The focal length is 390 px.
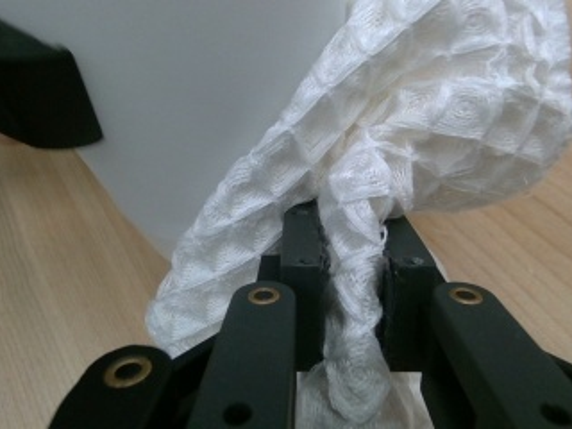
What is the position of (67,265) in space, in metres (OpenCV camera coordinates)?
(-0.103, 0.024, 0.190)

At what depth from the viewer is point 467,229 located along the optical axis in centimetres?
17.0

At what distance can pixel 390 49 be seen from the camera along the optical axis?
85 millimetres

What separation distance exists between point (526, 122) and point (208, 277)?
0.086m

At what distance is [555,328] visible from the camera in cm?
14.3

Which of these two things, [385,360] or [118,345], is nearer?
[385,360]

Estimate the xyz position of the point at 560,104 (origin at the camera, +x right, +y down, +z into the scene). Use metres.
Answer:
(0.064, -0.026, 0.087)

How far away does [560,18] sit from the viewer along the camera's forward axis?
9.0 cm

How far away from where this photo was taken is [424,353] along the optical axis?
0.075 m

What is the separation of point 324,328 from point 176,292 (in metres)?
0.044

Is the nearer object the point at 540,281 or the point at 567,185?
the point at 540,281

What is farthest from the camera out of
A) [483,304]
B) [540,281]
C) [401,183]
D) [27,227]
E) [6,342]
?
[27,227]

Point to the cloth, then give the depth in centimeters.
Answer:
[397,151], 8.7 centimeters

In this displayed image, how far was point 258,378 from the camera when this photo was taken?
0.053 metres

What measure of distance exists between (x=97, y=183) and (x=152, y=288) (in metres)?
0.076

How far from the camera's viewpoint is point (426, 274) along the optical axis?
0.074 metres

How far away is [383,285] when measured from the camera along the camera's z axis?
8.1cm

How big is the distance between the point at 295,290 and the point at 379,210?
2.7 centimetres
